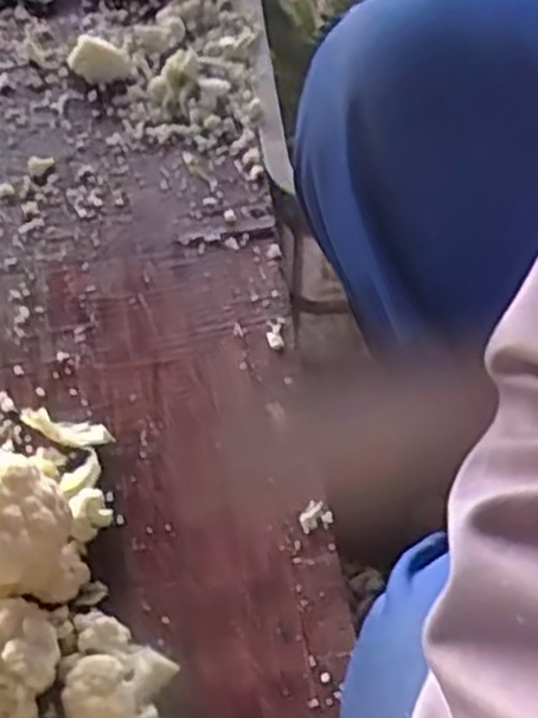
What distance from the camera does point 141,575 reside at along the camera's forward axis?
415mm

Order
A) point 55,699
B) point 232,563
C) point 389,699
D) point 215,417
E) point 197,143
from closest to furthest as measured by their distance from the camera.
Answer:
point 389,699, point 55,699, point 232,563, point 215,417, point 197,143

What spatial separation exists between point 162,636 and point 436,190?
243 millimetres

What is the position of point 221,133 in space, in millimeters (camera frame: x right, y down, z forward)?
(-30, -141, 577)

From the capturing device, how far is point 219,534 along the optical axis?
42.8cm

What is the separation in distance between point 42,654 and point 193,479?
117mm

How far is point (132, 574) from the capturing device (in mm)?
416

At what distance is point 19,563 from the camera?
361 millimetres

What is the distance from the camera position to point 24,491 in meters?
0.370

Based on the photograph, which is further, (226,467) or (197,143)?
(197,143)

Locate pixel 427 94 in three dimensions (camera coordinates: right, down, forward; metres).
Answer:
(0.068, -0.114, 0.397)

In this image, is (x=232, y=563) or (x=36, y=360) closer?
(x=232, y=563)

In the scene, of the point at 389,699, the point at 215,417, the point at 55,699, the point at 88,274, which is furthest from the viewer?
the point at 88,274

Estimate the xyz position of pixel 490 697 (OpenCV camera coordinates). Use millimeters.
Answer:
(60, 93, 236)

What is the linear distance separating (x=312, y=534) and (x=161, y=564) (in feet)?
0.243

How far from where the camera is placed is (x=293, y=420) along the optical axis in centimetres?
46.1

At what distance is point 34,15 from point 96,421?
1.094 ft

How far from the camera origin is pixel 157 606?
407 millimetres

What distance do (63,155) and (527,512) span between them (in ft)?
1.337

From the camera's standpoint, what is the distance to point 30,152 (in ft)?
1.849

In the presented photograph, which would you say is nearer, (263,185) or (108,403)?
(108,403)

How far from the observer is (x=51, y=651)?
36.6 centimetres

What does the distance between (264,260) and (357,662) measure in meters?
0.253
